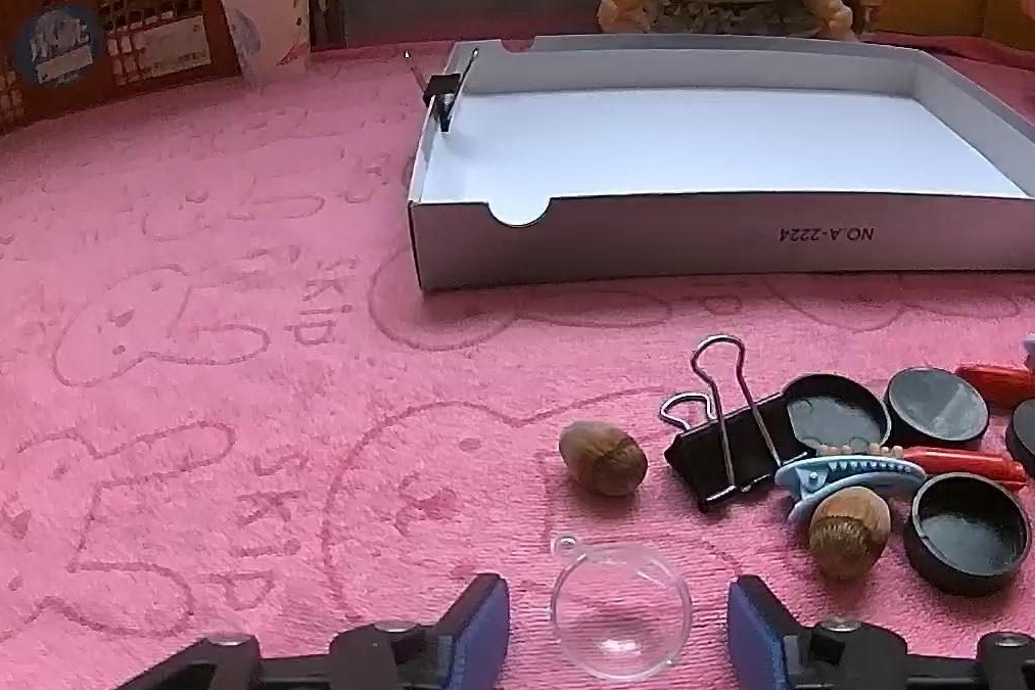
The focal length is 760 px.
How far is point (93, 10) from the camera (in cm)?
45.8
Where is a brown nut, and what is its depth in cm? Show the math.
Location: (606, 461)
Opposite edges: (558, 447), (646, 469)
Apparent span = sqrt((646 - 558)^2 + (469 - 447)^2) = 91 px
Physical span ≈ 2.3 cm
Distance from the camera = focal length * physical span / apparent span = 760 * 2.3 / 91 = 19.2 cm
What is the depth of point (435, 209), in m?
0.240
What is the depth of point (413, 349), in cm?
24.2
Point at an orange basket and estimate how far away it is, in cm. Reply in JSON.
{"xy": [124, 18], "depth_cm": 47.2}
